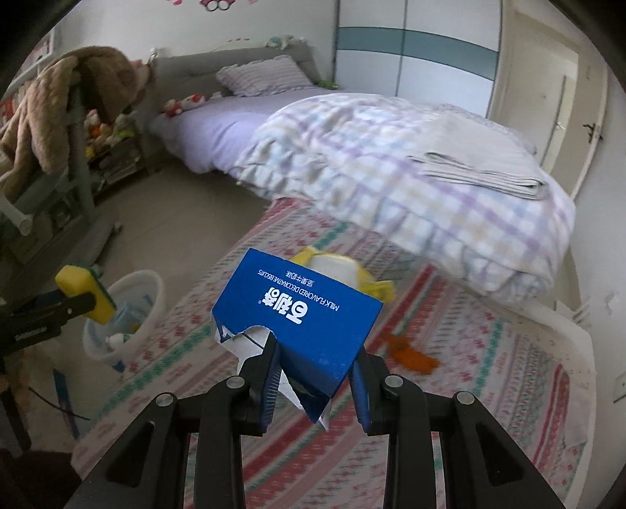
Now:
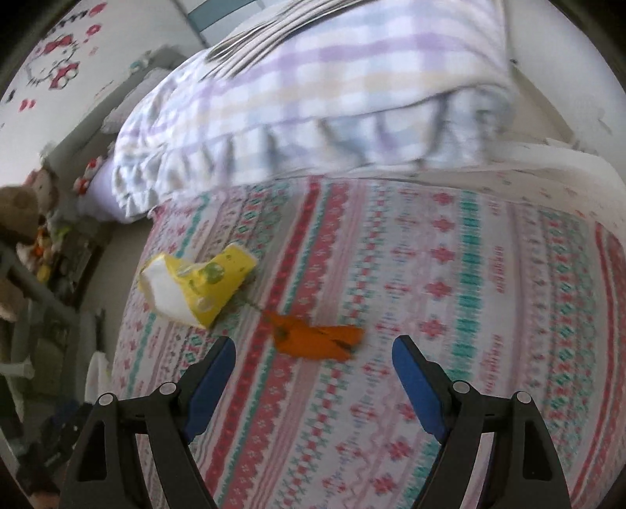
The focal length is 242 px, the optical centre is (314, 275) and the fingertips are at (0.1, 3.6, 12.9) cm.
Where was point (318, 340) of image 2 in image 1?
[417, 358]
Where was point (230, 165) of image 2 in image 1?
[396, 227]
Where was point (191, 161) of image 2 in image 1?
[360, 198]
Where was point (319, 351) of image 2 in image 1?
[415, 365]
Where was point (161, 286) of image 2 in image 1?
[332, 276]
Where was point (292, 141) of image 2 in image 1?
[441, 243]
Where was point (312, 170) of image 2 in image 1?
[437, 264]
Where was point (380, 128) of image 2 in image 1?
[485, 267]
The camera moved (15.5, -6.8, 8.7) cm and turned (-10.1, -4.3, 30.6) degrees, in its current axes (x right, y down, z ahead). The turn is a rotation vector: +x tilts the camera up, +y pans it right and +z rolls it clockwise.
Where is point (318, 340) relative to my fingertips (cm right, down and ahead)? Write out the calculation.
Match in image 1: (417, 358)
Lens distortion: too large to triangulate
Depth by eye ≈ 15.2 cm
Right of the camera = (x - centre x) * depth / focal length = (318 - 314) * 15.2 / 242 = 0.3 cm
Down from the camera = (y - centre y) * depth / focal length = (340 - 275) * 15.2 / 242 = 4.1 cm
Offset = (right, down, depth) - fingertips = (0.3, 4.1, 15.2) - (0.1, 3.6, 12.9) = (0.2, 0.5, 2.3) cm
Between the fingers? no
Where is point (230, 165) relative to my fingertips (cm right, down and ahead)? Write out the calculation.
Match in image 1: (396, 227)
Lens distortion: too large to triangulate
Depth by eye ≈ 20.7 cm
Right of the camera ≈ -8.2 cm
Down from the camera ≈ -10.7 cm
Offset = (right, down, depth) - fingertips = (-8.2, -10.7, 20.7) - (0.1, 3.6, 12.9) = (-8.3, -14.3, 7.8) cm
Between the fingers? no
